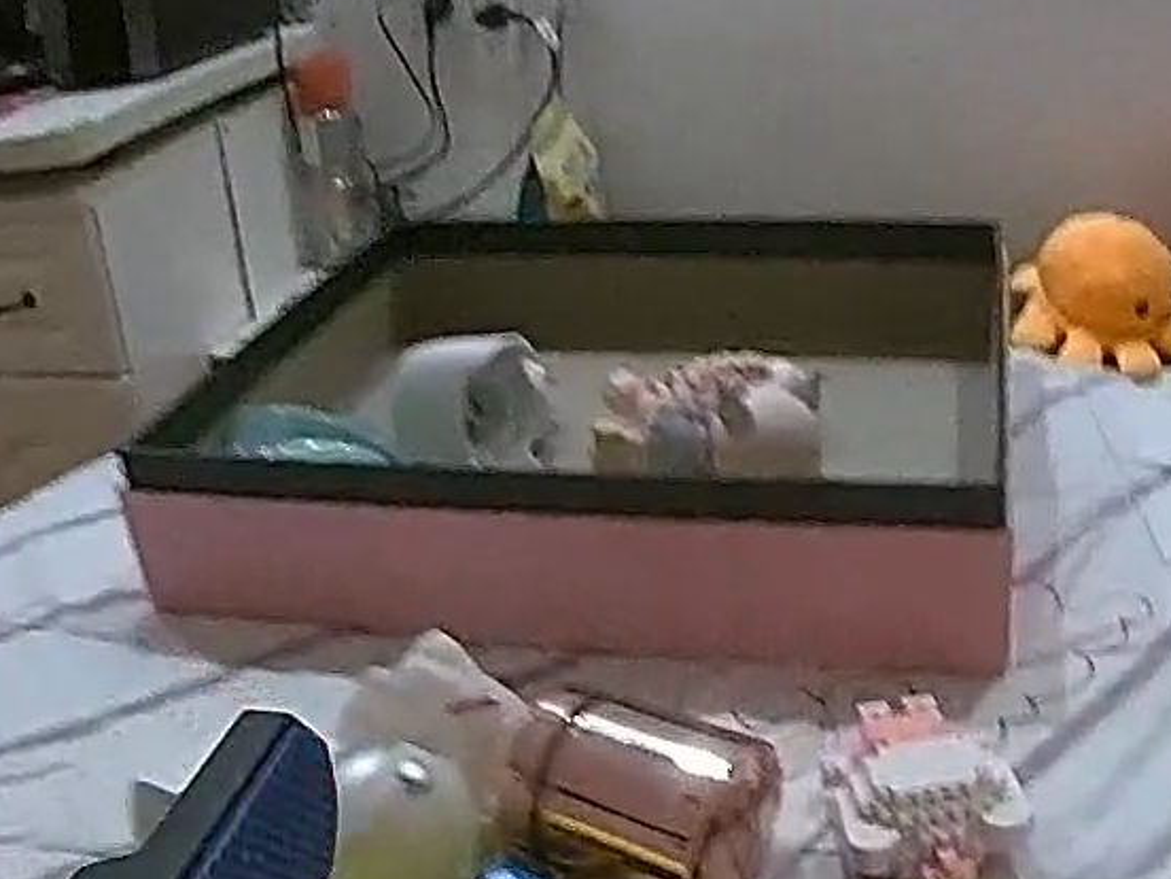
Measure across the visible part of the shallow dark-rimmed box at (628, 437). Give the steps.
True size ≈ 30.0 cm
Endpoints: (154, 424), (1005, 448)
Size in pixels = √((1005 − 154)² + (448 − 424)²) = 851 px
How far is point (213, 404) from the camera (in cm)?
43.2
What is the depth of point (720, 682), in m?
0.357
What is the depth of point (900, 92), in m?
1.483
